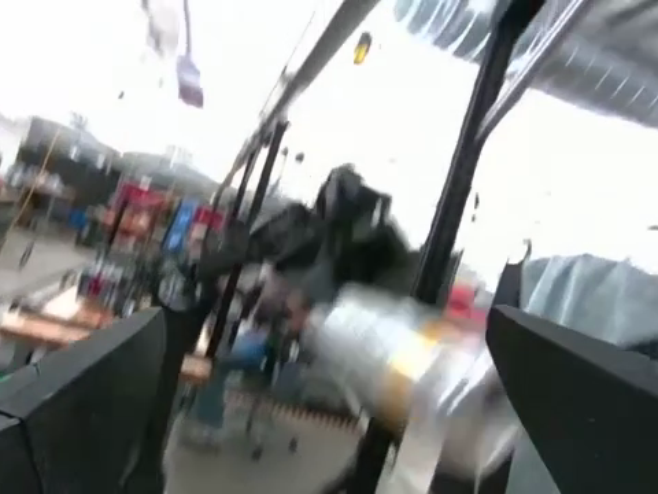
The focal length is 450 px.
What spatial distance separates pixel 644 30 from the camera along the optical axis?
2541mm

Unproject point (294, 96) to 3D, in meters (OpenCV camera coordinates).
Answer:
(-0.221, -0.922, 2.728)

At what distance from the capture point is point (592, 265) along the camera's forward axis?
7.056ft

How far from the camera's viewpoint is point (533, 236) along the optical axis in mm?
3932

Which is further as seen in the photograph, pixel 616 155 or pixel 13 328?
pixel 616 155

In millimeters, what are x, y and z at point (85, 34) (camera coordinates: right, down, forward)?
(-2428, -2115, 4216)

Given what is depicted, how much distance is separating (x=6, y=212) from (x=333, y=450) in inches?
169.57

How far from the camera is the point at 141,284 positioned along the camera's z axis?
1835mm

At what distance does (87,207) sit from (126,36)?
1.924 metres

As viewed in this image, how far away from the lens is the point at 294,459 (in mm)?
2915

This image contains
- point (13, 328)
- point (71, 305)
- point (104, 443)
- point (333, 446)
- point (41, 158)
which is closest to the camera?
point (104, 443)

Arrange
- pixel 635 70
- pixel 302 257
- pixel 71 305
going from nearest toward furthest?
pixel 302 257 < pixel 71 305 < pixel 635 70

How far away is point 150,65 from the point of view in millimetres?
4509

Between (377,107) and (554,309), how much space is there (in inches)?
96.09

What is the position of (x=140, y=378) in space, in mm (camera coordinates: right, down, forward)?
(-39, 27, 89)

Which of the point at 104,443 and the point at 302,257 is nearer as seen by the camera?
the point at 104,443

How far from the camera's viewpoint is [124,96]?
4575mm

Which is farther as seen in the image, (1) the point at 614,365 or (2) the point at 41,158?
(2) the point at 41,158

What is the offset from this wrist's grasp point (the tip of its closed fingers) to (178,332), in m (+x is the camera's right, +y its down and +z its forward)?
(-0.228, 0.109, 0.542)

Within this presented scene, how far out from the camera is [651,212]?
3738mm

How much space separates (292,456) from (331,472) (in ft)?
0.893

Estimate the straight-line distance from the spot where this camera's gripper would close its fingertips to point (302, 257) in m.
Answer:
0.270

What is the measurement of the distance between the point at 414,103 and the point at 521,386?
4217mm

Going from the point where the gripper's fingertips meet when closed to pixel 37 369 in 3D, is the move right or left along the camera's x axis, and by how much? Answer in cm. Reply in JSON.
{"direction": "left", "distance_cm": 4.8}

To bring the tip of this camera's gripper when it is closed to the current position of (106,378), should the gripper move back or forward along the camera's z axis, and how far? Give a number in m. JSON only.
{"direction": "back", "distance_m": 0.035}

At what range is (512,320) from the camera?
101 mm

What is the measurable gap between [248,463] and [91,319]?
149.1 centimetres
